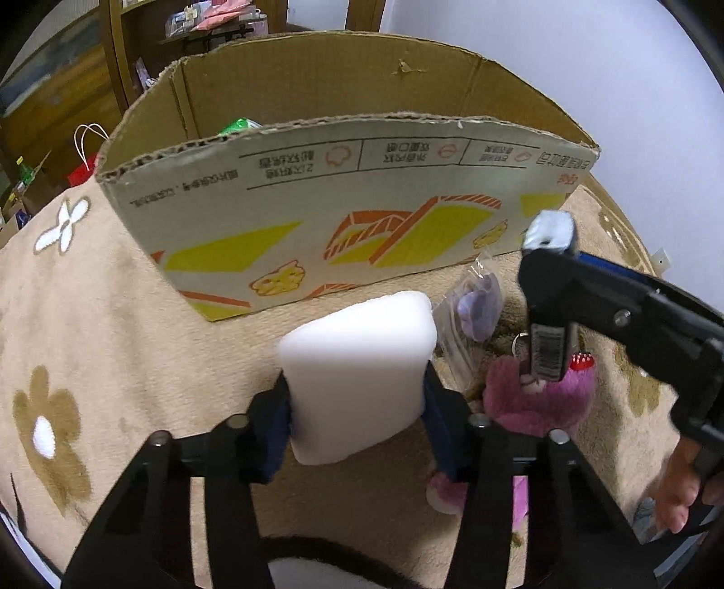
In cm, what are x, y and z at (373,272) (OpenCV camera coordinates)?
(0.8, -1.3, 15.1)

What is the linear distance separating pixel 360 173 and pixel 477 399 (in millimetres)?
132

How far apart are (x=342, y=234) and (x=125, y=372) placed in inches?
6.03

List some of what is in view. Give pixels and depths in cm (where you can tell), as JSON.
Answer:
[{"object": "bear", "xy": [539, 399], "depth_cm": 11.2}, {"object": "blanket", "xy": [113, 340]}, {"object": "white sponge block", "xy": [358, 376], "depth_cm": 10.0}, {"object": "red bag", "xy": [84, 175]}, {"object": "cardboard box", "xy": [344, 227], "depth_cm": 10.8}, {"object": "tissue pack", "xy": [545, 354], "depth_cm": 9.4}]

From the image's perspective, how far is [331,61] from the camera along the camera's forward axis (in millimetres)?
145

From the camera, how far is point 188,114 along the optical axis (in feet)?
0.428

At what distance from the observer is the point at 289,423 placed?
9.7cm

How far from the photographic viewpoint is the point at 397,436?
13.0 cm

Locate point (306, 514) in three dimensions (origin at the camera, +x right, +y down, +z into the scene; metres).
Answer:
(-0.026, 0.109, 0.106)

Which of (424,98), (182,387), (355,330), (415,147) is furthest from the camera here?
(424,98)

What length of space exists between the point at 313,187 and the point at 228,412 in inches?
4.56

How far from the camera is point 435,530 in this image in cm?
10.6

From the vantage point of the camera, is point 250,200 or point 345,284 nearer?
point 250,200

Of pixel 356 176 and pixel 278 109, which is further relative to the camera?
pixel 278 109

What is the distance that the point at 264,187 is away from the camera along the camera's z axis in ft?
0.250

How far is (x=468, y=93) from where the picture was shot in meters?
0.191

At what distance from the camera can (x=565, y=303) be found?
7.0 cm

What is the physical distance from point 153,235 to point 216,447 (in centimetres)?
7.0
